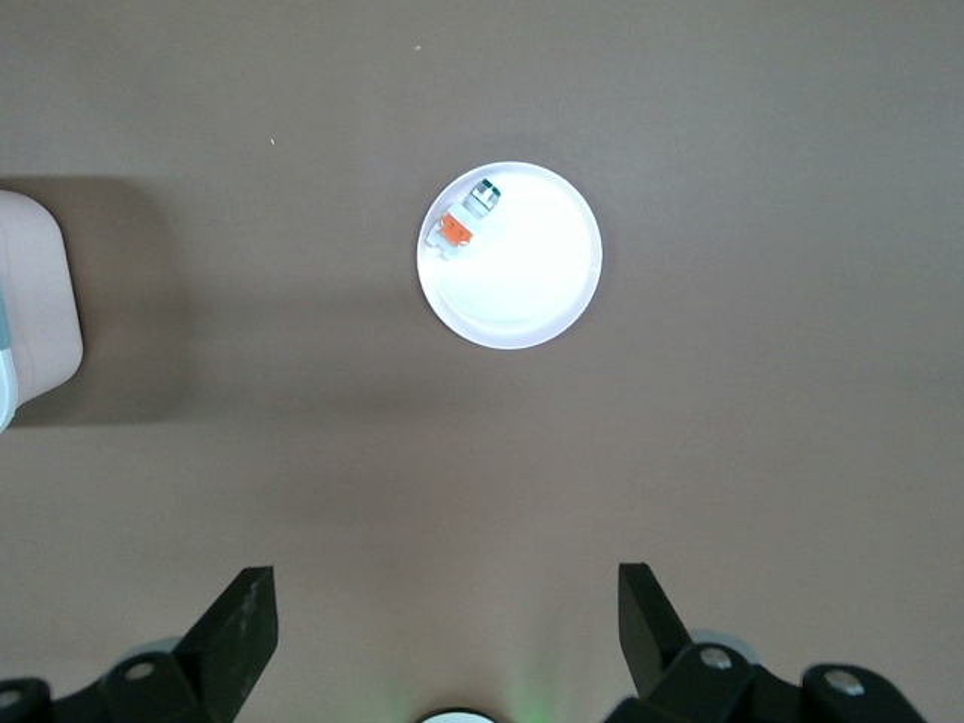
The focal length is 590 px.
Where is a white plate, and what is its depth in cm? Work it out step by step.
Position in the image: (523, 279)
Edge pixels: (509, 163), (509, 348)
Size in the image = 348 − 163 = 185 px
Real size ≈ 18.5 cm
Distance from the camera = focal length × real size / size in the image = 590 × 18.5 / 185 = 59.0 cm
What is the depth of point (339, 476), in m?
0.652
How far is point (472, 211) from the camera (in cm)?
56.3
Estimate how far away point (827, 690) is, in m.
0.094
